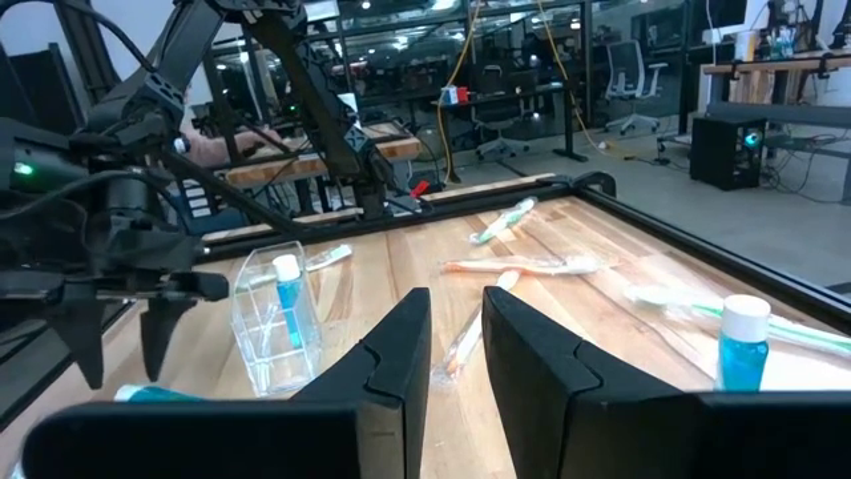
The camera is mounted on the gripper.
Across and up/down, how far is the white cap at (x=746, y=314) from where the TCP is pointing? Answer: 17.1 cm right, 7.0 cm down
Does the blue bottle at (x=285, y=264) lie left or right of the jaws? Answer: left
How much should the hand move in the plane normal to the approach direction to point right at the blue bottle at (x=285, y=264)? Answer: 14.8 cm left, 11.9 cm down
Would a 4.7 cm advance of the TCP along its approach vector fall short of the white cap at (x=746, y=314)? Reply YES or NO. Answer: YES
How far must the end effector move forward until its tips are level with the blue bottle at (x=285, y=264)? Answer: 29.7 cm
